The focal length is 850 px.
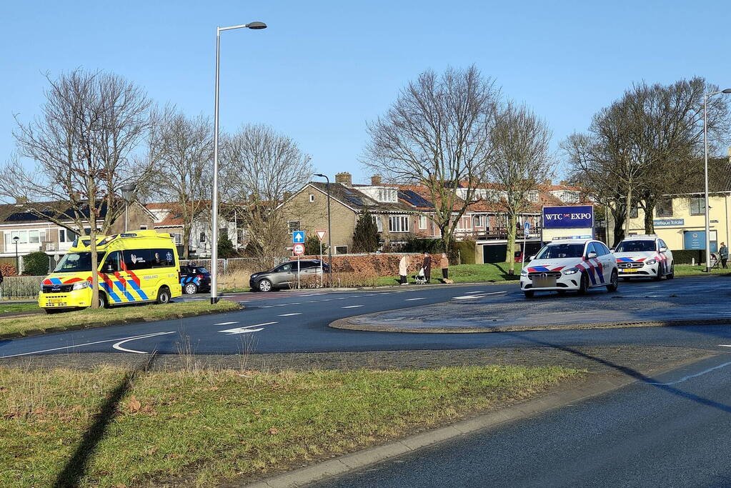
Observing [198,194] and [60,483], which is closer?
[60,483]

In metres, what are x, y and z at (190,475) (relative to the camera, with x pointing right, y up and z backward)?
(-1.23, -1.63, -5.96)

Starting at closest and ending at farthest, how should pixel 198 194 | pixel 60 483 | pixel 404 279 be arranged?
pixel 60 483 → pixel 404 279 → pixel 198 194

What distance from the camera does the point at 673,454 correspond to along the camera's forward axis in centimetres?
655

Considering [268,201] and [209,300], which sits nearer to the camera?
[209,300]

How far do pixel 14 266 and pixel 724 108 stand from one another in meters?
56.6

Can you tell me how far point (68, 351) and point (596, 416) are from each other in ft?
35.3

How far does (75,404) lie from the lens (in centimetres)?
850

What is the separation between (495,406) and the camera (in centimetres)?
827

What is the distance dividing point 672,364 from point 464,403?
387 centimetres

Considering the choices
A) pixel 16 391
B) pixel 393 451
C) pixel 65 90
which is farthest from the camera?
pixel 65 90

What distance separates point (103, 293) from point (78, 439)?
72.4 ft

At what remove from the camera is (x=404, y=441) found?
7070mm

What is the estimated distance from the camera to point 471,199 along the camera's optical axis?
60688mm

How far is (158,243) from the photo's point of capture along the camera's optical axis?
30.0 m

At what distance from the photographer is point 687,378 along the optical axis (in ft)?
32.4

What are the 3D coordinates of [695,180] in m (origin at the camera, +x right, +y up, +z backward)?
(22.56, 4.35, -57.81)

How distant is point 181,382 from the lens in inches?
385

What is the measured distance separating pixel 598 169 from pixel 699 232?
19350mm

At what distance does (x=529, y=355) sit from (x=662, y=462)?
18.1ft

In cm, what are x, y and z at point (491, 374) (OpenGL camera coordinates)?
(148, -152, -987)

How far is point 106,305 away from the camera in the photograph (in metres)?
28.4

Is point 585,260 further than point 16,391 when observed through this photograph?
Yes
